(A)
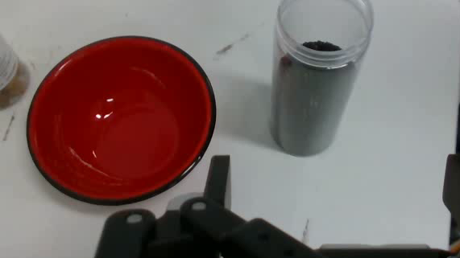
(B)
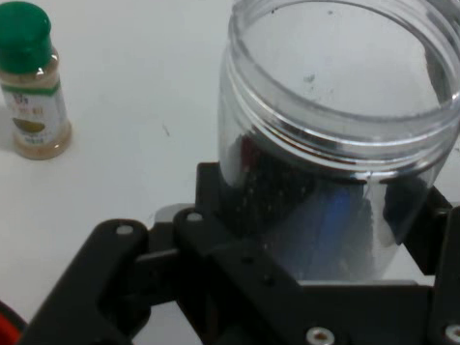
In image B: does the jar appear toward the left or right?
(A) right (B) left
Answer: B
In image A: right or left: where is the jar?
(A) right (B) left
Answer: A
